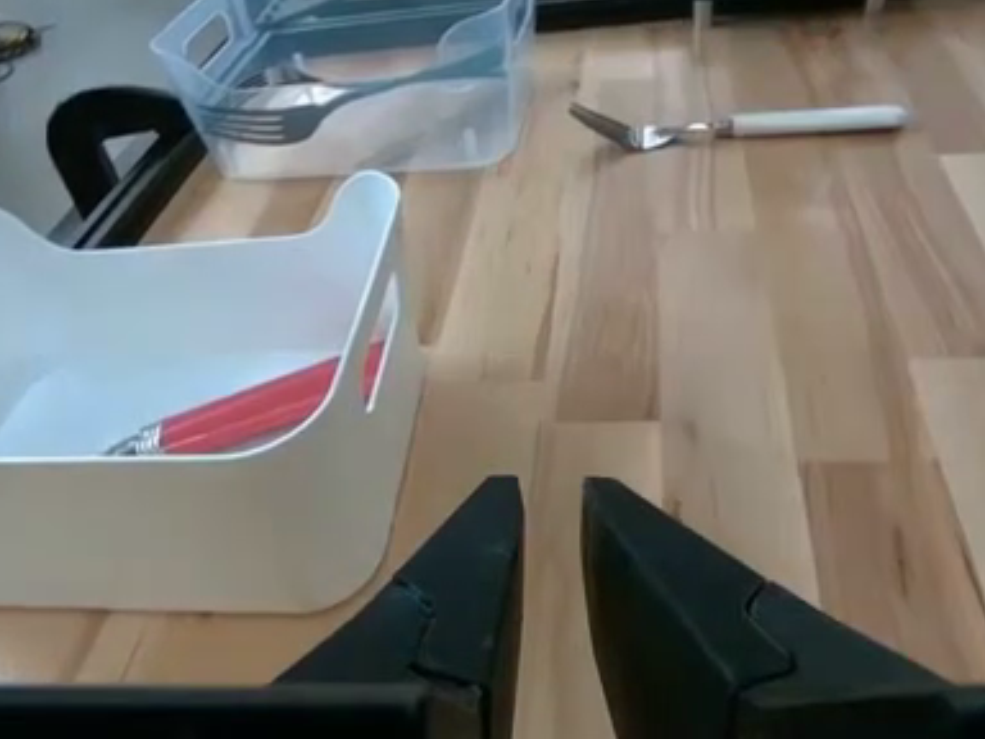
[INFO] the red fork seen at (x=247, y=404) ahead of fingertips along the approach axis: 0.204m
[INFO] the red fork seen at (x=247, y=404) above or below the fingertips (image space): above
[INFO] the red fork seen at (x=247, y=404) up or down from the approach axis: down
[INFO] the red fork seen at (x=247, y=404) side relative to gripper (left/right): left
